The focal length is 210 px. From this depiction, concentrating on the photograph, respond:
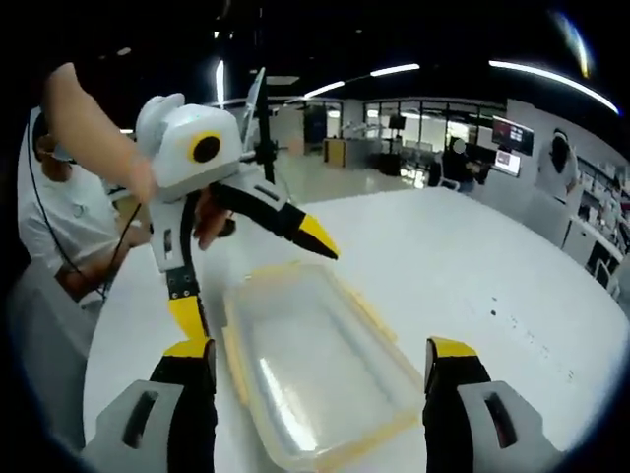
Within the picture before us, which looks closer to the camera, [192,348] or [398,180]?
[192,348]

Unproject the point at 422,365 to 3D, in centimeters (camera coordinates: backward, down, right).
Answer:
(-17.7, 13.2, 11.3)

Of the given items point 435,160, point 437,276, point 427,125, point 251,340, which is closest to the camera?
point 251,340

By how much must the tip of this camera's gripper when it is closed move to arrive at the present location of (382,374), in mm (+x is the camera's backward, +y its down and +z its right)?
(-46, 78, 54)

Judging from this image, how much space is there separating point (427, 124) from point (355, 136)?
1.894 m

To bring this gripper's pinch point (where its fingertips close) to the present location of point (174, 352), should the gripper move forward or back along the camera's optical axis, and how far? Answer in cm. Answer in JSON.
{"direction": "back", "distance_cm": 5.5}

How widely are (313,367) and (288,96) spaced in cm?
604.3

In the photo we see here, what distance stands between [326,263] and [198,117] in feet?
0.917

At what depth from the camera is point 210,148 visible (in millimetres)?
130

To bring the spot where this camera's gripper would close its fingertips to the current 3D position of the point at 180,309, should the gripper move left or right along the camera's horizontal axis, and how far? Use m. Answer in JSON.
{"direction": "left", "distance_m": 0.104}

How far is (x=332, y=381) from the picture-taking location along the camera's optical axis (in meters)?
0.171

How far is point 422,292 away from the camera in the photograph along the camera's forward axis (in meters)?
0.275

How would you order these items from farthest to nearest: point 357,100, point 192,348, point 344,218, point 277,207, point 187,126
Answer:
point 357,100, point 344,218, point 277,207, point 187,126, point 192,348

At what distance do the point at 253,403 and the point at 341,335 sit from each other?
123 millimetres

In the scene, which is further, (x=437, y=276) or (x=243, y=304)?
(x=437, y=276)

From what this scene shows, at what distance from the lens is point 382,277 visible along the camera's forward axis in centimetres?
30.9

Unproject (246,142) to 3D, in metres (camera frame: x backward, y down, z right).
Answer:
(-0.475, -0.261, -0.186)

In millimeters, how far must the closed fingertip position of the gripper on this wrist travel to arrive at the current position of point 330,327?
113

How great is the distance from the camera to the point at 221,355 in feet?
0.624

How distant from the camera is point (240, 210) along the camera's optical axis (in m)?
0.198

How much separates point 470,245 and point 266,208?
1.448ft

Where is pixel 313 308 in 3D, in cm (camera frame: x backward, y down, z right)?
(-25.9, 8.5, -0.6)

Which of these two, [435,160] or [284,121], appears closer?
[435,160]

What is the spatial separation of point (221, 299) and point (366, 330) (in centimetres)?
19.9

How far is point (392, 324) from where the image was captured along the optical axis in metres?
0.231

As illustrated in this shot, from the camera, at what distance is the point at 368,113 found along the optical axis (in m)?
4.878

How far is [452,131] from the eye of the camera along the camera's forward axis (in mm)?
3693
